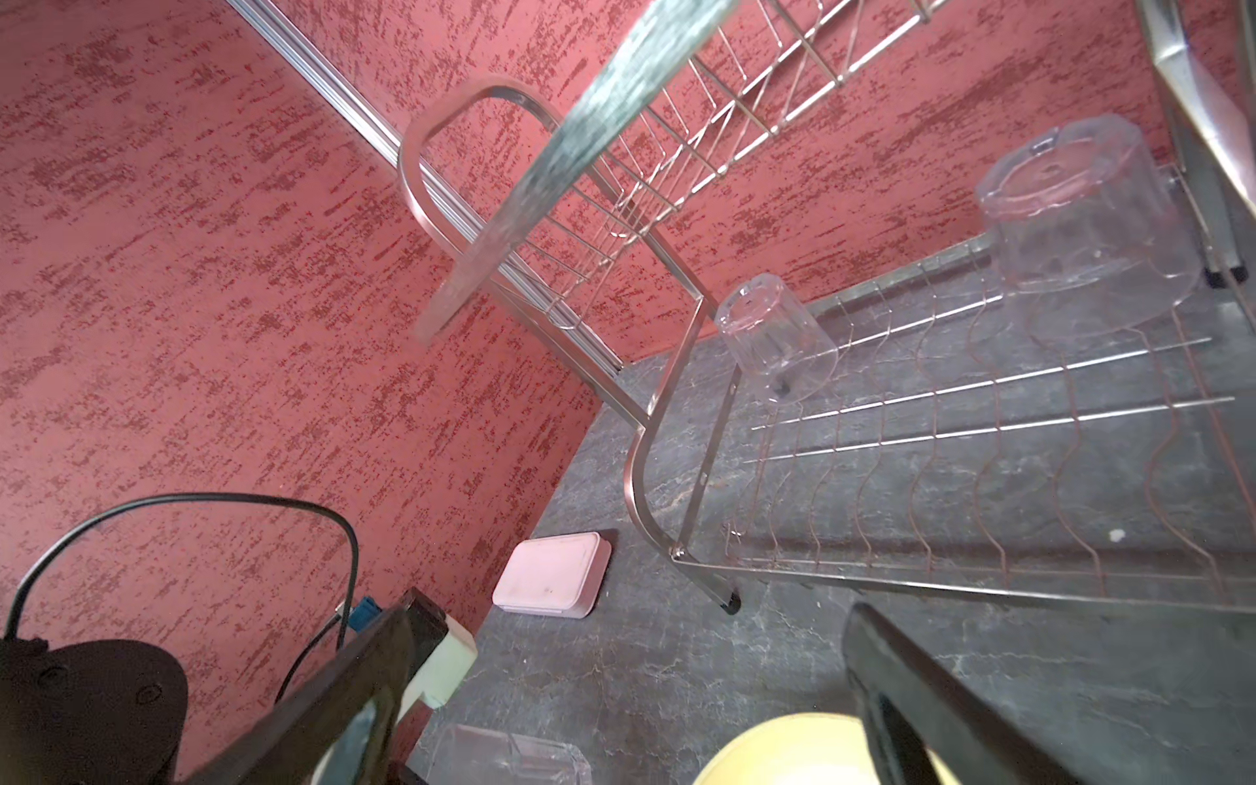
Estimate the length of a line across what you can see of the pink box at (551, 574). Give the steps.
True span ≈ 9.6 cm
Edges: (548, 615), (554, 536)
Span in pixels = sqrt((554 - 548)^2 + (615 - 536)^2) = 79 px
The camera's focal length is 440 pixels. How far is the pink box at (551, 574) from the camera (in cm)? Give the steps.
Distance from the camera = focal length * true span / span in pixels = 440 * 9.6 / 79 = 53.5 cm
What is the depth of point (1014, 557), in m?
0.267
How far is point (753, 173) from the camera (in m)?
0.513
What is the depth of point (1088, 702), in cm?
21.3
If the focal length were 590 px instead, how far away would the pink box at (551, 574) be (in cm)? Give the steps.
Distance from the camera = focal length * true span / span in pixels = 590 * 9.6 / 79 = 71.7 cm
